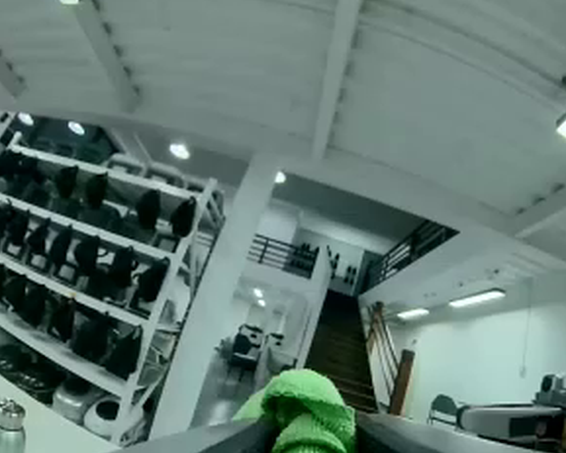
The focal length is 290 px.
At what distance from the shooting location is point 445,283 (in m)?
4.293

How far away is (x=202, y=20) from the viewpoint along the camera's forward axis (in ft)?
6.230

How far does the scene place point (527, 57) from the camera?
1260 millimetres

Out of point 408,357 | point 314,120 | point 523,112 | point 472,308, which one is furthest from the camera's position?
point 472,308

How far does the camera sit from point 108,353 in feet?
5.456

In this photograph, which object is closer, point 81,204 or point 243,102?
point 81,204

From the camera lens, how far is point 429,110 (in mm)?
1916

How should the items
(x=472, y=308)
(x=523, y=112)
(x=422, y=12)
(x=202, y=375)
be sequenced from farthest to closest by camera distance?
(x=472, y=308) → (x=202, y=375) → (x=523, y=112) → (x=422, y=12)

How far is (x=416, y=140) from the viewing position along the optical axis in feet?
7.252

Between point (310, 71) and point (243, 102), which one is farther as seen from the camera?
point (243, 102)

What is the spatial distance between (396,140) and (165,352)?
242.3 centimetres

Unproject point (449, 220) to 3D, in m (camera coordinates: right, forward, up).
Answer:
(1.555, 2.551, 0.086)

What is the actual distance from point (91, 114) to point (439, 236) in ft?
16.705

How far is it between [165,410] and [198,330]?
64.4 cm

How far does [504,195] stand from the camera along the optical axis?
2.286 metres

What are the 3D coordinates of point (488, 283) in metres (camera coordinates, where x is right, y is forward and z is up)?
(3.106, 3.830, -0.794)

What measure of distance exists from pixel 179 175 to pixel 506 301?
451.2 cm

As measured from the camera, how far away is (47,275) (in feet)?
6.129

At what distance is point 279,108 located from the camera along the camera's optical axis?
248.7cm

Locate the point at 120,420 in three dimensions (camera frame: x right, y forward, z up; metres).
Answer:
(-0.978, 1.407, -1.096)

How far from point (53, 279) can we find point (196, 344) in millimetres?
1157

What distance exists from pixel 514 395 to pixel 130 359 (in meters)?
4.130

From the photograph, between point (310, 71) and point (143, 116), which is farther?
point (143, 116)
